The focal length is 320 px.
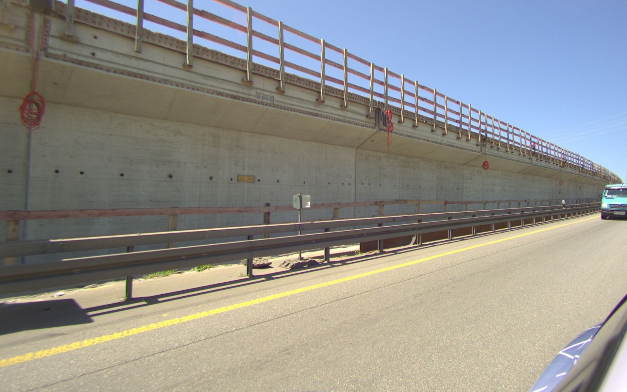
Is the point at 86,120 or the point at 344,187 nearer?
the point at 86,120

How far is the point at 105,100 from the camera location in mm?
7282

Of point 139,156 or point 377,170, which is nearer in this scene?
point 139,156

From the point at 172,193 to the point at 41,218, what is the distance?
3.16 m

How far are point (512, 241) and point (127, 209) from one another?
1088cm

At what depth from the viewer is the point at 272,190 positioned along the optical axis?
1052cm

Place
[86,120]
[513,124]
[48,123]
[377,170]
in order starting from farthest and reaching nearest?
1. [513,124]
2. [377,170]
3. [86,120]
4. [48,123]

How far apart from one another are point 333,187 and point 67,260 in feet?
27.1

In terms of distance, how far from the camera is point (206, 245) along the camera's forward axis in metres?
9.06

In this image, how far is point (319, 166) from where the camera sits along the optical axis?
1190cm

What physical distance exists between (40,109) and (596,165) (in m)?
59.5

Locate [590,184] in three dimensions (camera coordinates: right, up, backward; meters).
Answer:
(41.15, 1.13, -47.50)

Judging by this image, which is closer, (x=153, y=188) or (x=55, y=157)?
(x=55, y=157)

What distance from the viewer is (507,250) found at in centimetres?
850

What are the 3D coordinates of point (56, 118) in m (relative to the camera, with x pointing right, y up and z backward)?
(-5.40, 1.52, -6.91)

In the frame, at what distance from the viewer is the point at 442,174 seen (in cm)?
1790

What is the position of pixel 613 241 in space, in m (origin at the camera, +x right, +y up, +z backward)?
(9.53, -1.49, -10.17)

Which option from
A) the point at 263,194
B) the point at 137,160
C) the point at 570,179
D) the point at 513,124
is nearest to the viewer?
the point at 137,160

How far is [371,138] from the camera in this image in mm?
12962

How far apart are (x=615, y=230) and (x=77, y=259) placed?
18.7 metres

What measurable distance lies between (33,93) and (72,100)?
3.63ft

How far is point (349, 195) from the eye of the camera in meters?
12.9

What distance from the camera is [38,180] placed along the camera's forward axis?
674cm
